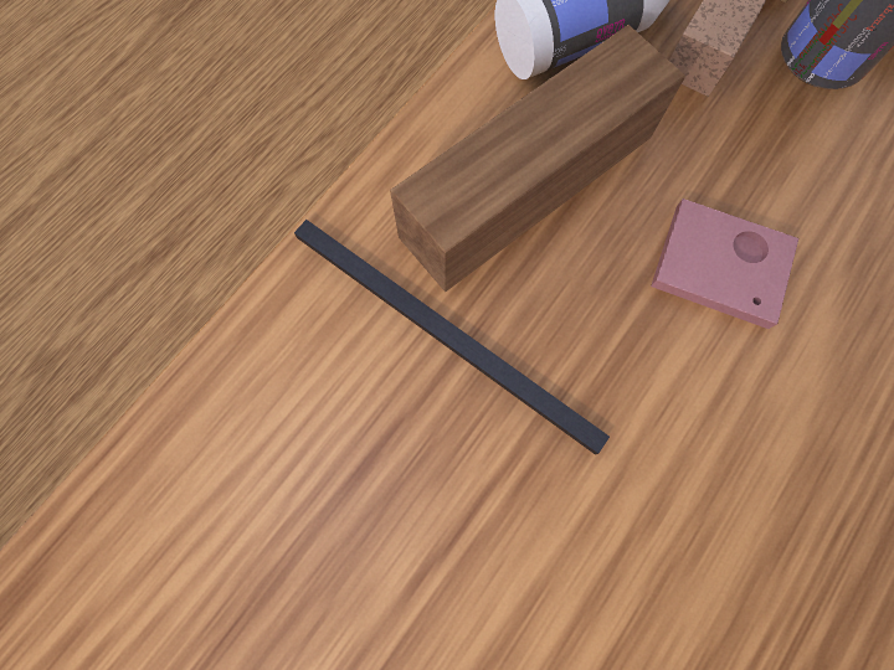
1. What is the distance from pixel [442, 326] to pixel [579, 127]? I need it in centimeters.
14.6cm
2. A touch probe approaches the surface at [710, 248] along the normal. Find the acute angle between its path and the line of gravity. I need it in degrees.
0°
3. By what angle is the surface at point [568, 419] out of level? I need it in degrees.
1°
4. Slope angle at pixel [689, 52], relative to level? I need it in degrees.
90°
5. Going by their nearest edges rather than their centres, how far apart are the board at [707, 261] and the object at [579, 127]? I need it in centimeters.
5.1cm
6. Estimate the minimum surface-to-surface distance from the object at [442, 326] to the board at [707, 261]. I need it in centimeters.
10.2cm
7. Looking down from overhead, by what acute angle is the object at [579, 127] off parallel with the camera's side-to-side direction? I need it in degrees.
39°
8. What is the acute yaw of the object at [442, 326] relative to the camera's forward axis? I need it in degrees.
53°
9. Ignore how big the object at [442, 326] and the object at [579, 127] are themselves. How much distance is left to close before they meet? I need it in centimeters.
1.7cm
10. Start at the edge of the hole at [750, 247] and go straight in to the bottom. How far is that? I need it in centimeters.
0.7cm
